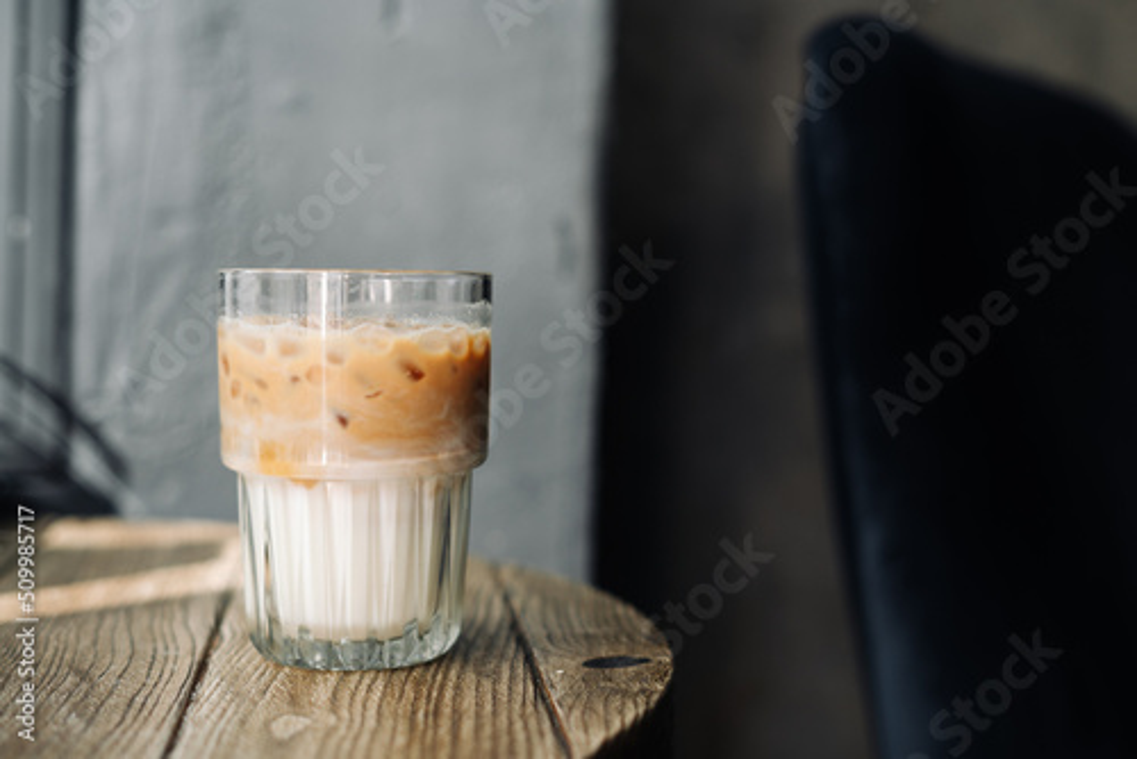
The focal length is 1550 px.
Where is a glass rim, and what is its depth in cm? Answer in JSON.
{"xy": [362, 273], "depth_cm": 45.9}
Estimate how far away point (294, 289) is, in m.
0.46
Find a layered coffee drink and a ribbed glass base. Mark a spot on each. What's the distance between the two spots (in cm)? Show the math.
Layered coffee drink: at (355, 462), depth ≈ 46.0 cm
Ribbed glass base: at (353, 569), depth ≈ 46.9 cm
Offset in the image plane ≈ 3.3 cm
Depth offset = 46.9 - 46.0 = 0.9 cm
Total distance = √(offset in the image plane² + depth offset²) = √(3.3² + 0.9²) = 3.4 cm
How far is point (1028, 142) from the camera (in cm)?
63.5
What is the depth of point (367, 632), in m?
0.47
